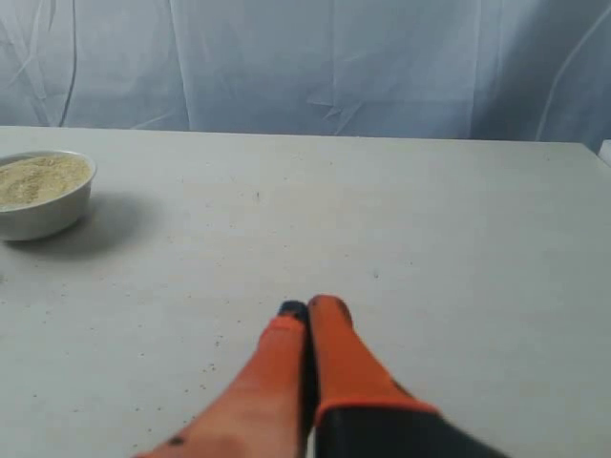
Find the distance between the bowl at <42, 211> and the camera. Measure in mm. 417 mm
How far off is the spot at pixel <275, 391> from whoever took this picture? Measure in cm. 8 cm
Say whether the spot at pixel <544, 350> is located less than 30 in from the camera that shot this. Yep
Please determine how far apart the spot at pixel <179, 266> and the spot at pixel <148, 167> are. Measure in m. 0.21 m
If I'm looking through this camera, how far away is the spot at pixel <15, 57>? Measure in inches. 30 in
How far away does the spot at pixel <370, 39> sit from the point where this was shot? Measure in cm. 71 cm
